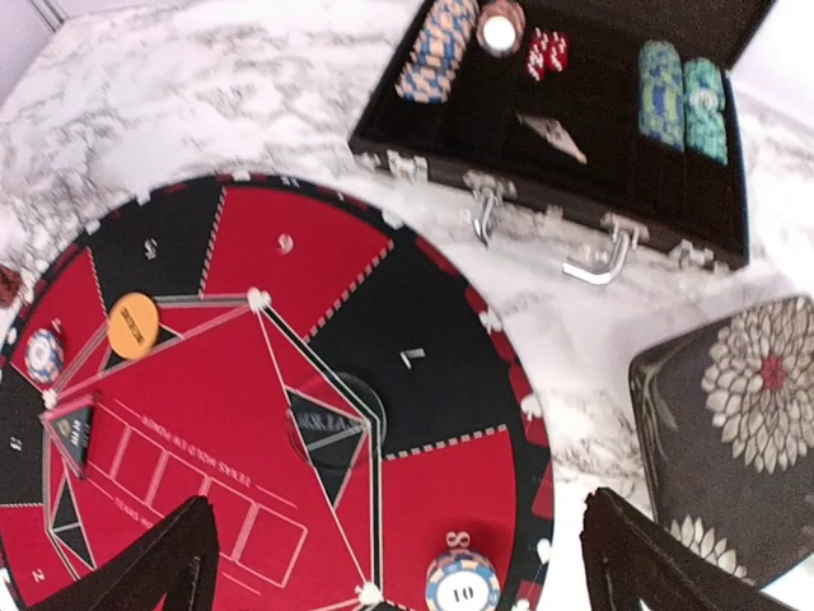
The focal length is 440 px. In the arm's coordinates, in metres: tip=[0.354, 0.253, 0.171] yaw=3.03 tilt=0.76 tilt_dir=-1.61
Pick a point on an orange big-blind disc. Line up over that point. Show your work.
Orange big-blind disc: pixel (134, 315)
Where the gripper would land: (416, 471)
Gap right in the picture: about -0.208 m
Gap up in the picture: about 0.103 m
Picture right, in the arm's axes = (cos(yaw), sin(yaw)) = (cos(3.03), sin(3.03)) = (-0.994, 0.111)
Picture up, in the arm's axes = (-sin(yaw), cos(yaw)) = (-0.111, -0.994)
Move = gap right * picture right + gap up * picture up = -0.208 * (-0.994, 0.111) + 0.103 * (-0.111, -0.994) = (0.195, -0.125) m
Goal = tip + move = (0.354, 0.253) + (0.195, -0.125) = (0.549, 0.128) m
Distance to move = sqrt(0.195^2 + (-0.125)^2) = 0.232 m
Already lined up (within 0.02 m)? 0.232 >= 0.02, so no
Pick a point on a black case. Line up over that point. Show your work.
Black case: pixel (679, 203)
Where the gripper would land: (416, 471)
Gap right in the picture: about 0.197 m
Gap up in the picture: about 0.168 m
Picture right, in the arm's axes = (cos(yaw), sin(yaw)) = (cos(3.03), sin(3.03)) = (-0.994, 0.111)
Picture up, in the arm's axes = (-sin(yaw), cos(yaw)) = (-0.111, -0.994)
Move = gap right * picture right + gap up * picture up = 0.197 * (-0.994, 0.111) + 0.168 * (-0.111, -0.994) = (-0.214, -0.145) m
Goal = tip + move = (0.354, 0.253) + (-0.214, -0.145) = (0.140, 0.108) m
Distance to move = sqrt((-0.214)^2 + (-0.145)^2) = 0.258 m
Already lined up (within 0.02 m)? 0.258 >= 0.02, so no
